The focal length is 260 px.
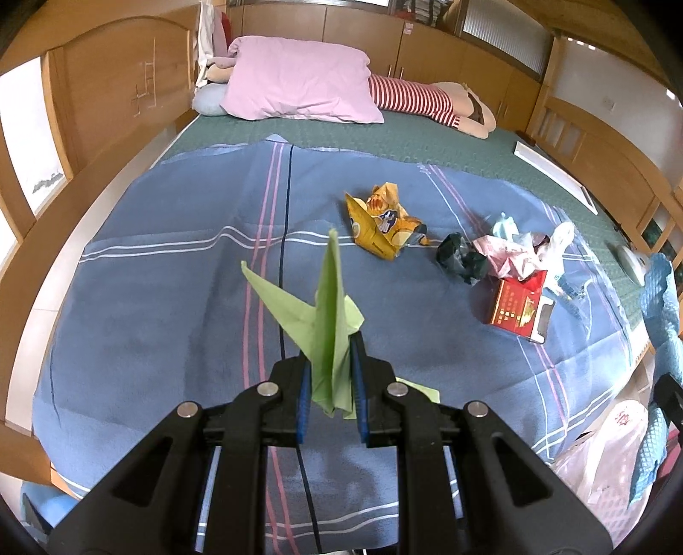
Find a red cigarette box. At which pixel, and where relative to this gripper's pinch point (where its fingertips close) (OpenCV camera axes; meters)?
(519, 305), offset (0.225, 0.002, 0.124)

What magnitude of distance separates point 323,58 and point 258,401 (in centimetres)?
97.3

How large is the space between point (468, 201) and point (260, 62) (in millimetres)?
713

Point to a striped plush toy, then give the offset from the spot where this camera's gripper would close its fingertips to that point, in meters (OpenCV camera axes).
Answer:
(427, 100), offset (0.391, -0.744, 0.718)

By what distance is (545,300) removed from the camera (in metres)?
0.245

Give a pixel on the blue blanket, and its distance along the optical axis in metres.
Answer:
[170, 299], 0.247 metres

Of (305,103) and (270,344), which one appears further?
(305,103)

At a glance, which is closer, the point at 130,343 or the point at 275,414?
the point at 275,414

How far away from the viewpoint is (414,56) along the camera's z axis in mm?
949

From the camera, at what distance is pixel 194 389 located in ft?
0.626

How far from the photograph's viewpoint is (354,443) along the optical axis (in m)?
0.181

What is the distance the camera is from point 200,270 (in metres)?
0.275

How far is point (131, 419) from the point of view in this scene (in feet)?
0.515

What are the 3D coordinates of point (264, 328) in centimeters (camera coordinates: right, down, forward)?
(-6.4, 5.2, 24.3)

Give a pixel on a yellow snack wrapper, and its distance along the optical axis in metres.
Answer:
[384,221], 0.317 metres

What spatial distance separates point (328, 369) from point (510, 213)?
1.854 feet

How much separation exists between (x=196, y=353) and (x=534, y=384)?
37.4cm

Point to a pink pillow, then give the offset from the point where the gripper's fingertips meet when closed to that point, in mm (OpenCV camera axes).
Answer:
(298, 81), offset (-98, -612, 494)

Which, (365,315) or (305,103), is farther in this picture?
(305,103)

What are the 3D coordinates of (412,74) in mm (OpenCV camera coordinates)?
(424, -1043, 1029)

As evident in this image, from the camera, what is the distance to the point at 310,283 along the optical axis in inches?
11.34

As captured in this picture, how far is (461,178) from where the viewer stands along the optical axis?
53.3cm

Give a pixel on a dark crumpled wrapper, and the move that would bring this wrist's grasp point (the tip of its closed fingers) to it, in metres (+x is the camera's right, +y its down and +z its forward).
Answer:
(461, 255), offset (0.160, -0.058, 0.164)
